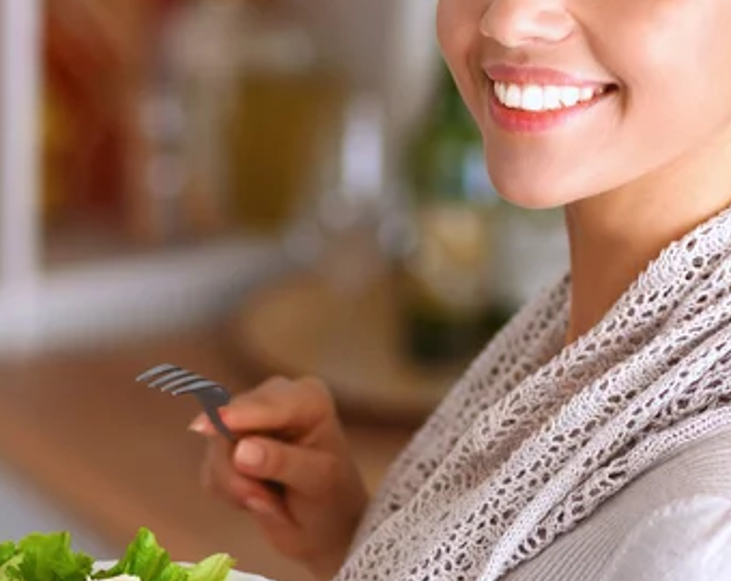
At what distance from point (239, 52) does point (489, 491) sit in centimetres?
139

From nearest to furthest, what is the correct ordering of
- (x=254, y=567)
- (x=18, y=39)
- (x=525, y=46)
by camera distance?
(x=525, y=46) → (x=254, y=567) → (x=18, y=39)

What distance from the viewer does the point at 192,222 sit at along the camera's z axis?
2.52 meters

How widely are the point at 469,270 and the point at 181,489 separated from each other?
369mm

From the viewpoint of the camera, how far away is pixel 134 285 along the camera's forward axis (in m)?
2.45

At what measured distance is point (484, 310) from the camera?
7.33ft

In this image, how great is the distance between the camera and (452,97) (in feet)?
7.56

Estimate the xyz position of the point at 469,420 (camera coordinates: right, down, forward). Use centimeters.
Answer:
(6, 8, 134)

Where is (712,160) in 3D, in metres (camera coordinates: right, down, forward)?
(0.18, -0.07, 1.14)

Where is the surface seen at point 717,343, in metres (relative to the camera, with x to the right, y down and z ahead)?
(0.17, 0.03, 1.10)

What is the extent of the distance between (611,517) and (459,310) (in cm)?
116

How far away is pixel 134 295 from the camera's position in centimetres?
245

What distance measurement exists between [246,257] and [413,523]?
1289 mm

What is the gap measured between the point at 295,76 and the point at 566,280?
1.20 m

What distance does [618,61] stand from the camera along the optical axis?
1.07m

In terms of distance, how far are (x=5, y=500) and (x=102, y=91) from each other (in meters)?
0.47

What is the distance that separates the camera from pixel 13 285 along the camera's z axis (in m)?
2.36

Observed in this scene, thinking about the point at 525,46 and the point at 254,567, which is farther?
the point at 254,567

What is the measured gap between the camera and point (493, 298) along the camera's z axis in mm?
2229

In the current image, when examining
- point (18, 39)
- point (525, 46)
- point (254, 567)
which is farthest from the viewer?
point (18, 39)

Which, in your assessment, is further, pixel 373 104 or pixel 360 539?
pixel 373 104

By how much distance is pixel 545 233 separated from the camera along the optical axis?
2.22m

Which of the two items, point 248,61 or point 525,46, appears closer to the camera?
point 525,46
